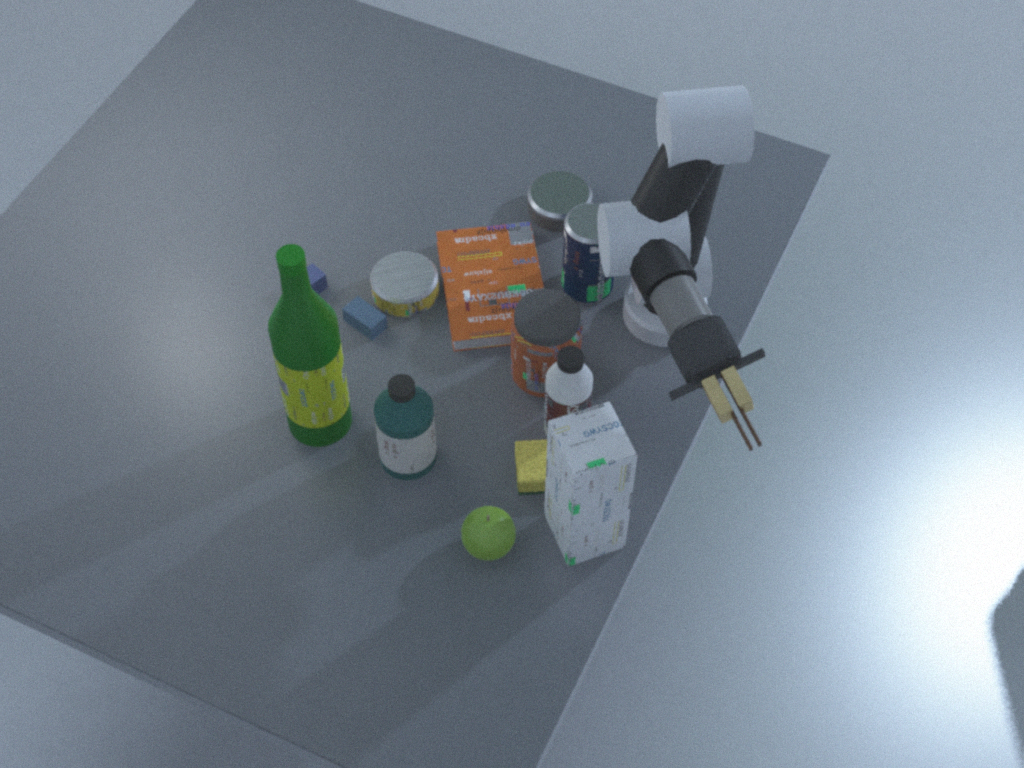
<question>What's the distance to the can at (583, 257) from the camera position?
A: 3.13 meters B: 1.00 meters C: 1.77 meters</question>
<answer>C</answer>
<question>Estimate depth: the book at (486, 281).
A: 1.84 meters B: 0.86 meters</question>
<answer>A</answer>
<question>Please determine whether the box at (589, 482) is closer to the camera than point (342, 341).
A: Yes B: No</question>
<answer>A</answer>
